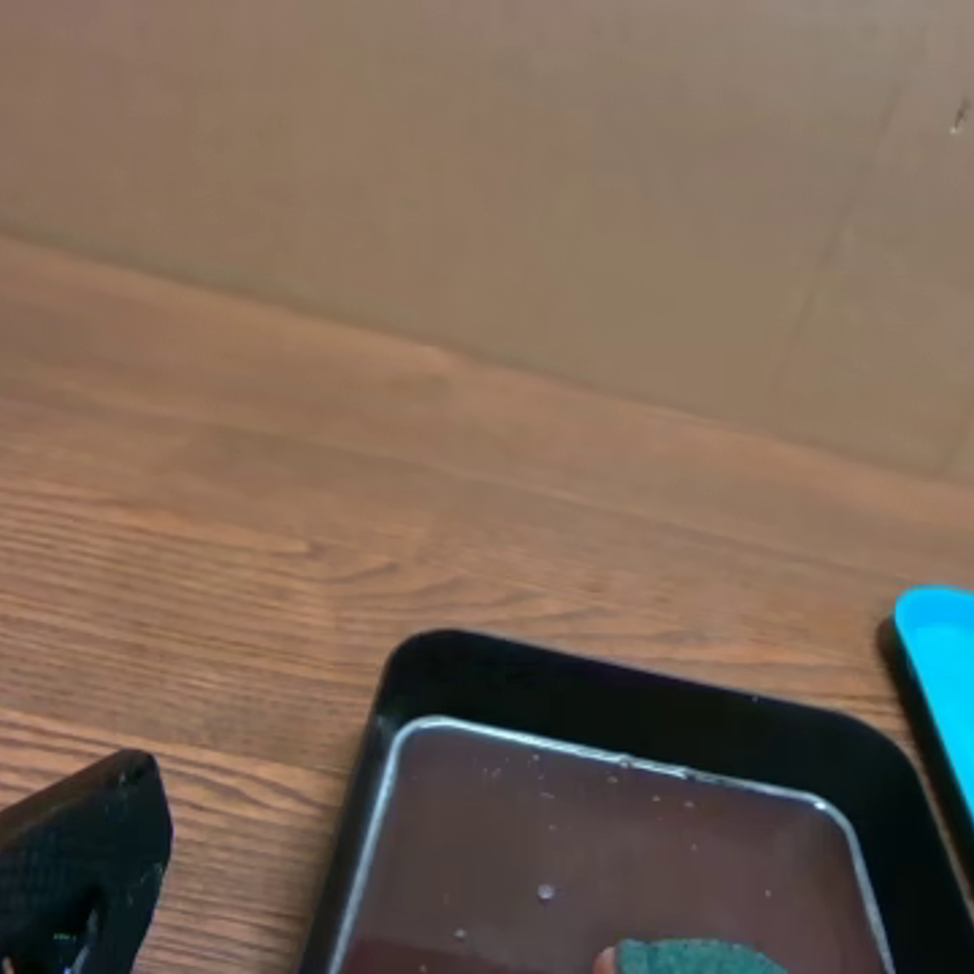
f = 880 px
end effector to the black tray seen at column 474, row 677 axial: 179 millimetres
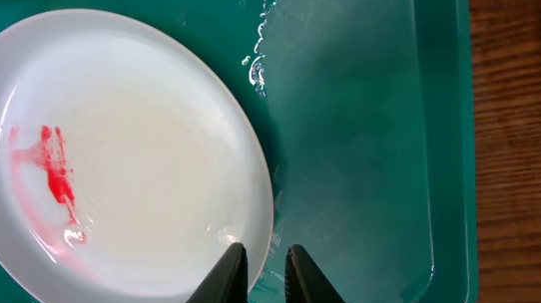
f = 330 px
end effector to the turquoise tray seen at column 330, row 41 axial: 84 millimetres
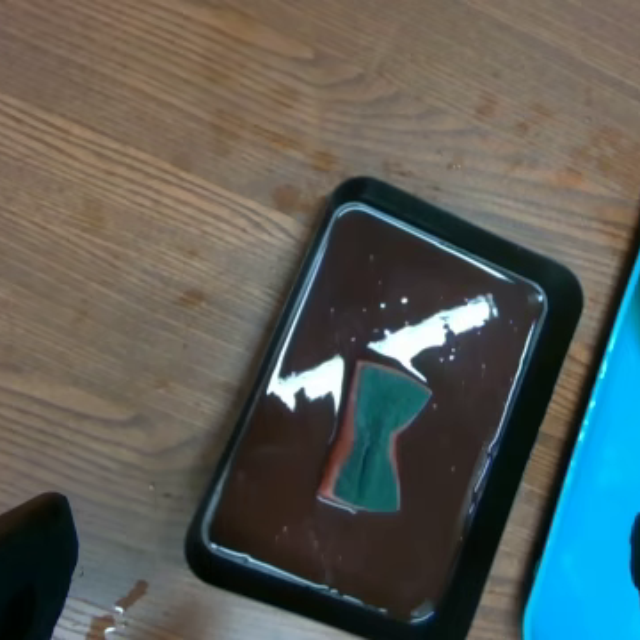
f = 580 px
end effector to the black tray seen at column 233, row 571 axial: 192 millimetres
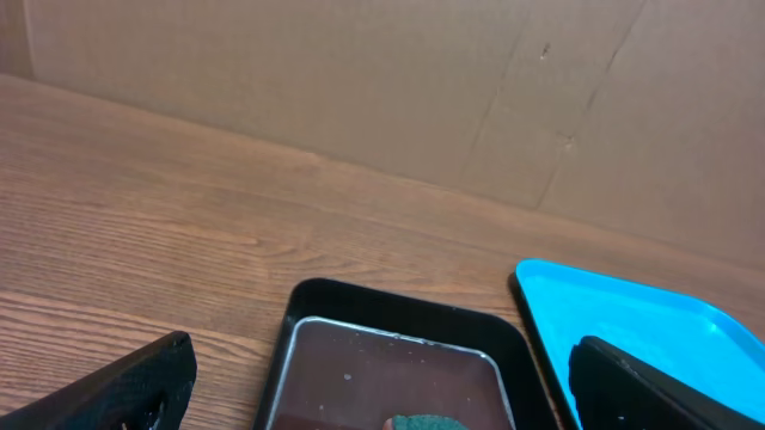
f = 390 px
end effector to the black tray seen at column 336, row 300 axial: 179 millimetres
